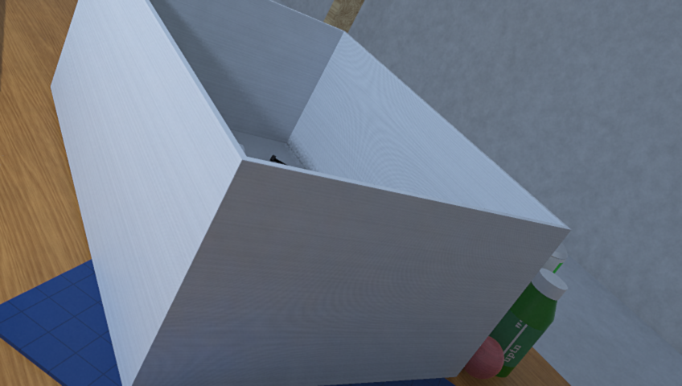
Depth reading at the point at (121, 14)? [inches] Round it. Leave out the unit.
19

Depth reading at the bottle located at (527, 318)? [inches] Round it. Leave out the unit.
22

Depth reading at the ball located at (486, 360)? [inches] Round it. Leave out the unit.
21

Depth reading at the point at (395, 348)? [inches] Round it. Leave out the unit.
18

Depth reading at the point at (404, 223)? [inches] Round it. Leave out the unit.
15

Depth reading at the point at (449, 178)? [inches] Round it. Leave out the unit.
23

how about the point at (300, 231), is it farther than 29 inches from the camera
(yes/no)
no

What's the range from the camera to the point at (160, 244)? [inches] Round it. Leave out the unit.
14

